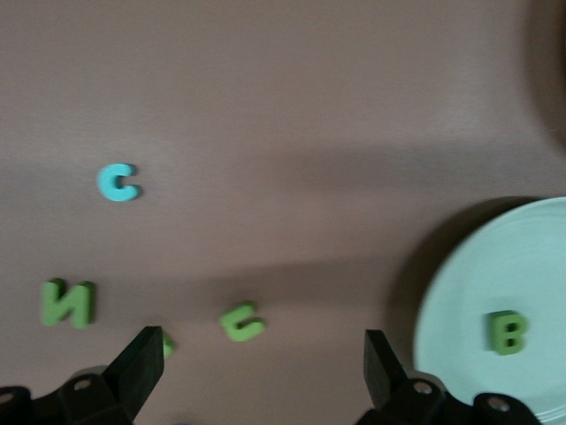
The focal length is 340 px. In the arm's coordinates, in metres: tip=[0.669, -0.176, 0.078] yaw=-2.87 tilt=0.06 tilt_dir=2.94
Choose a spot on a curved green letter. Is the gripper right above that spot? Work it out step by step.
Curved green letter: pixel (241, 322)
Where the gripper would land: (265, 289)
Offset right in the image: about -0.017 m
Offset up in the image: about -0.023 m
Image right, in the arm's axes = (cos(yaw), sin(yaw)) = (cos(-2.87), sin(-2.87)) = (-0.963, -0.268)
Image up, in the arm's axes = (-sin(yaw), cos(yaw)) = (0.268, -0.963)
Move = offset right * image right + offset up * image up = -0.017 * (-0.963, -0.268) + (-0.023) * (0.268, -0.963) = (0.010, 0.027) m
Goal = tip + move = (0.669, -0.176) + (0.010, 0.027) = (0.679, -0.149) m
Distance to move = sqrt(0.010^2 + 0.027^2) = 0.029 m
Lined up (within 0.02 m)? 0.029 >= 0.02, so no
